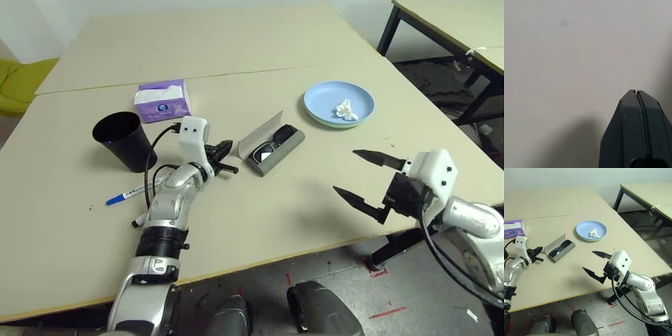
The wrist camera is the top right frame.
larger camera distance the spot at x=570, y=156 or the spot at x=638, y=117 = The spot at x=570, y=156
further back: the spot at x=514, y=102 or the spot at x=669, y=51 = The spot at x=669, y=51
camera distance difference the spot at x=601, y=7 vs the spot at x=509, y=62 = 53 mm
